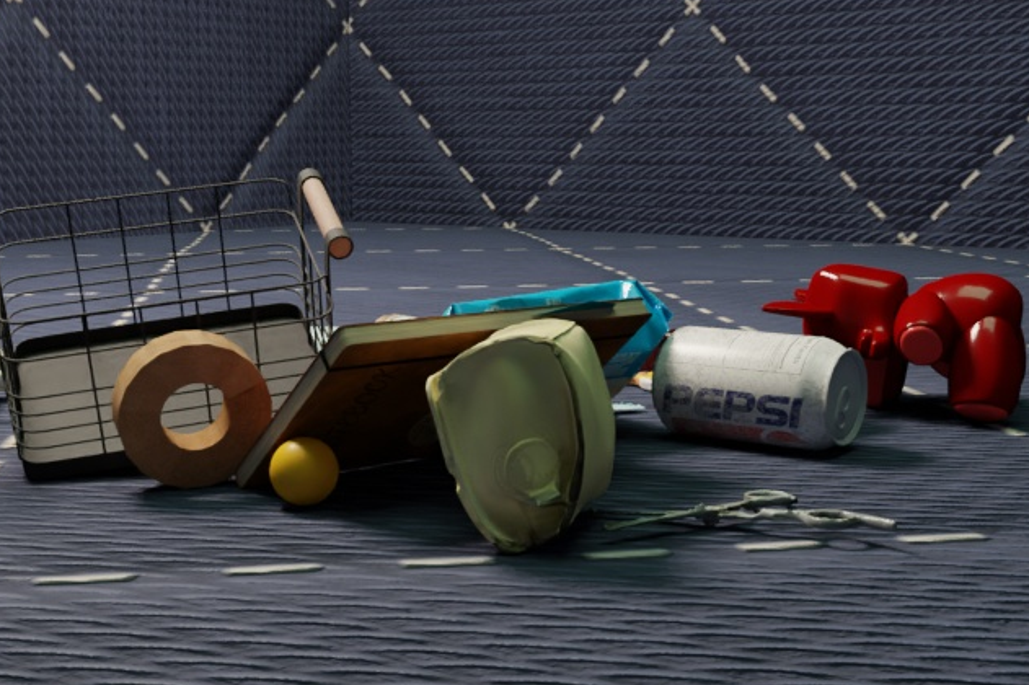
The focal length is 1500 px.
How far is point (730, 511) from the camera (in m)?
0.812
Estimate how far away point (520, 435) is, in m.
0.773
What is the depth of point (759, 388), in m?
1.010
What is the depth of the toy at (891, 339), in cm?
118.5
